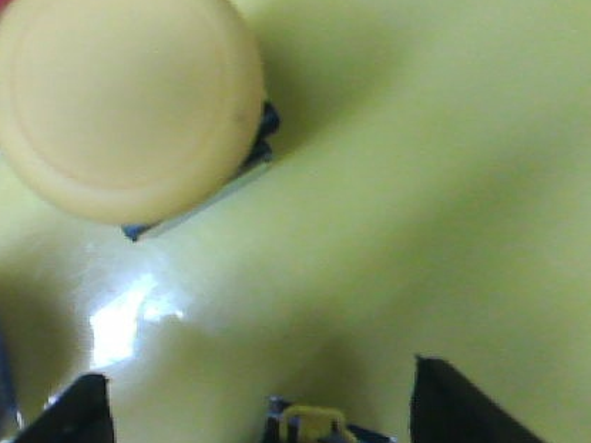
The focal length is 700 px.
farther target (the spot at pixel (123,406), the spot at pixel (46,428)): the spot at pixel (123,406)
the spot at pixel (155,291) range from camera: 17.0 cm
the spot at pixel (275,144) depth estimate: 17.3 cm
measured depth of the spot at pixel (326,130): 17.4 cm
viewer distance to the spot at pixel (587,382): 17.3 cm
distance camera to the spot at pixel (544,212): 17.5 cm
